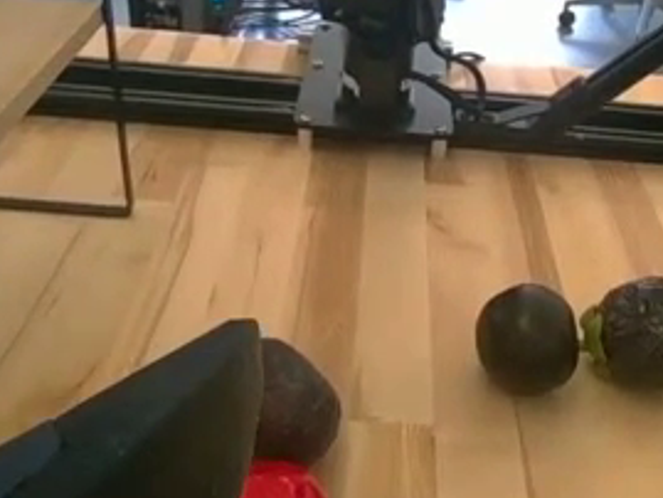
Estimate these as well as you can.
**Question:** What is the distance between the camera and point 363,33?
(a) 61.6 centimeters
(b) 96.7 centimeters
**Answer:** a

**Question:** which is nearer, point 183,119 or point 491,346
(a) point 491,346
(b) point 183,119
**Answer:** a

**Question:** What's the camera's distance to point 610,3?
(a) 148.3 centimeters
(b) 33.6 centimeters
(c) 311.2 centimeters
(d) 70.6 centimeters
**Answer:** c

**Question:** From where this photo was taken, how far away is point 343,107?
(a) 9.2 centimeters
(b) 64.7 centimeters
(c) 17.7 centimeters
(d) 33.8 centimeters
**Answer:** b

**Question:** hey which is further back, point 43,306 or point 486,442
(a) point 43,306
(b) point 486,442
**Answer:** a

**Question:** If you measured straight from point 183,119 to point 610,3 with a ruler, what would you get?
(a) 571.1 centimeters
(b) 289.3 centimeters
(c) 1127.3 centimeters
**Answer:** b

